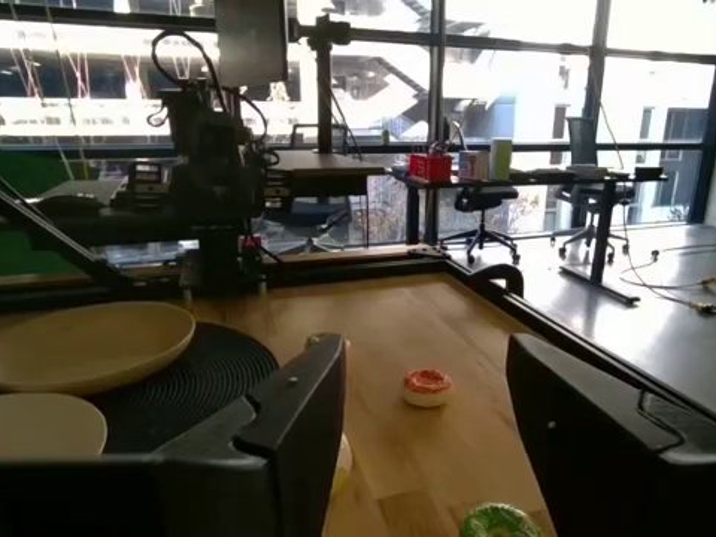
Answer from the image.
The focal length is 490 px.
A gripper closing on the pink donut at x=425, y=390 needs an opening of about 5 centimeters.
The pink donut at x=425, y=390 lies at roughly 45 centimeters from the camera.
